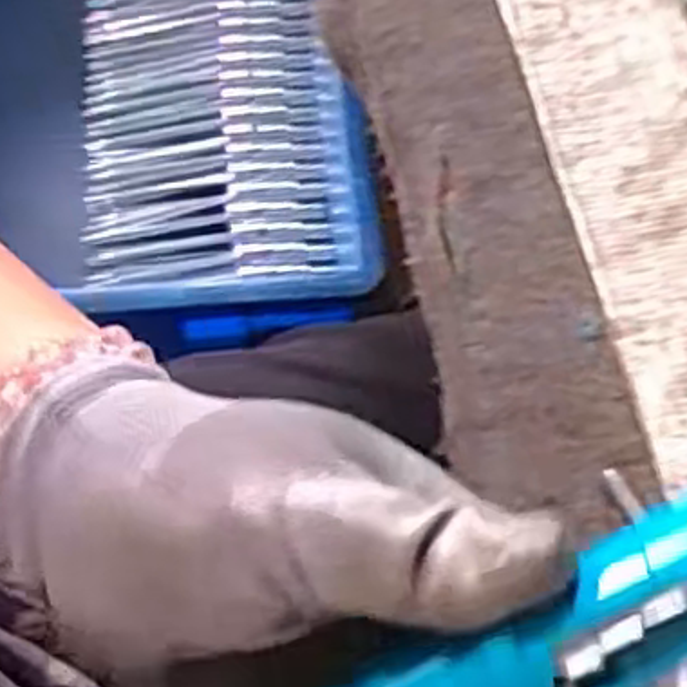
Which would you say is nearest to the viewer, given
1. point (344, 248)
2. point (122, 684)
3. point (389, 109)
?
point (122, 684)

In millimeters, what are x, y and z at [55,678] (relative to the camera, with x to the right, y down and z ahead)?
(-102, 119, 433)

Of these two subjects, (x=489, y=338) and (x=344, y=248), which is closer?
(x=489, y=338)

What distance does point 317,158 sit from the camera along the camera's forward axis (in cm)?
64.9

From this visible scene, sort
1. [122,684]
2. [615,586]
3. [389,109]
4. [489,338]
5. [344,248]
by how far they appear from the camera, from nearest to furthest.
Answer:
[615,586] → [122,684] → [489,338] → [389,109] → [344,248]

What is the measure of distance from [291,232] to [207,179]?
6.2cm

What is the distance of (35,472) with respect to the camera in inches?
11.00

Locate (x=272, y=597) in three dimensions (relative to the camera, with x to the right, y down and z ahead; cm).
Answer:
(-1.5, 5.3, 25.3)

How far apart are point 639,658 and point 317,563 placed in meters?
0.067

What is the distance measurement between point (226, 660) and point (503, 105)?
0.217m

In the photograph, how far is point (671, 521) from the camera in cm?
24.6

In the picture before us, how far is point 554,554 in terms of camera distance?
0.783 feet

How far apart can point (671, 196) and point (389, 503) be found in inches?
7.86

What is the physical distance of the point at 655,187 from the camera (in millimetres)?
402

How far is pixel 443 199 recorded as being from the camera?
1.312 ft

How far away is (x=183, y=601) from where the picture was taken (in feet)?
0.850

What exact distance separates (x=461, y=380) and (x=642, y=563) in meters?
0.136

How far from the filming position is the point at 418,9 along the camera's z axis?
1.398 feet

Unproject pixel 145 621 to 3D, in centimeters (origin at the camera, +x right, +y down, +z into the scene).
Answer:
(-4.3, 6.0, 26.5)

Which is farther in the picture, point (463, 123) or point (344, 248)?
point (344, 248)

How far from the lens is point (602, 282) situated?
0.385 meters

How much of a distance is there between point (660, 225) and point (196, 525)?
21.4 cm
